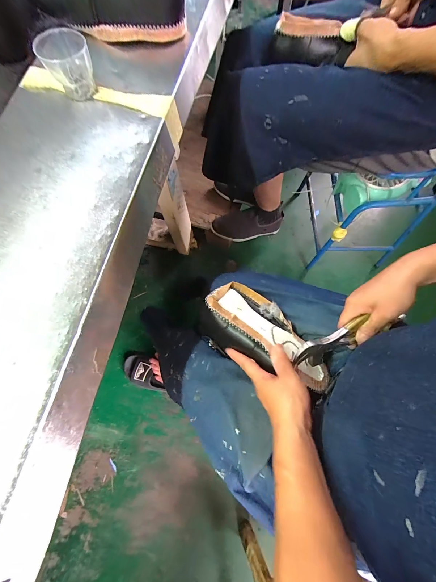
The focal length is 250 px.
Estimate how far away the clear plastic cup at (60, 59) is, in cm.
34.6
